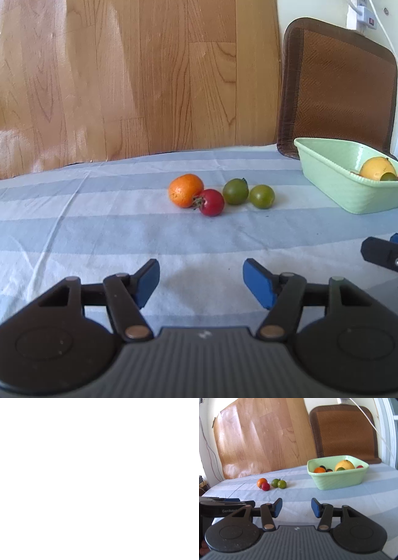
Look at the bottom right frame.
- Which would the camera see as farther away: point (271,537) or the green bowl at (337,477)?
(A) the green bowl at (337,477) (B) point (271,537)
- A
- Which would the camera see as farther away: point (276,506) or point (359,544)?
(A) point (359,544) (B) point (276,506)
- B
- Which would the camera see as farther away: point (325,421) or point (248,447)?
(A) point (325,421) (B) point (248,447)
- B
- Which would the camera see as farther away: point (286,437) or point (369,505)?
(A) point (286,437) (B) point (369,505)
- A
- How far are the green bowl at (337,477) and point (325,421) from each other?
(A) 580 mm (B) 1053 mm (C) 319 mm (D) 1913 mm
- C
